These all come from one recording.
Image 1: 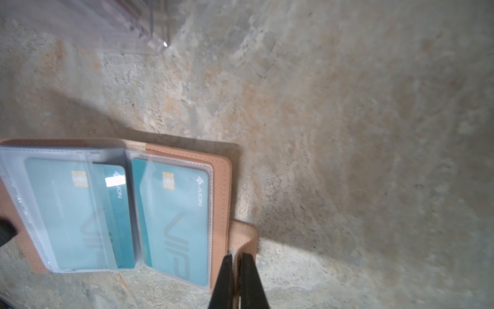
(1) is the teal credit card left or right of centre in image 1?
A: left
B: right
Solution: A
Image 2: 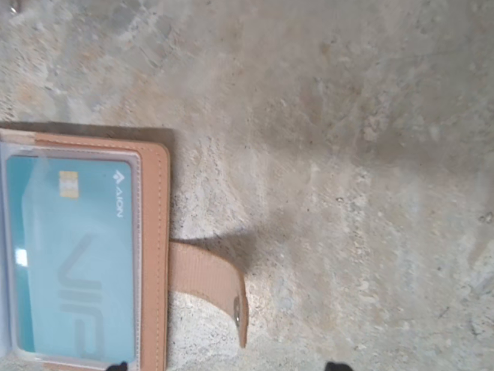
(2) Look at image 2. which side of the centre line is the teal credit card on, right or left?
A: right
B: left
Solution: B
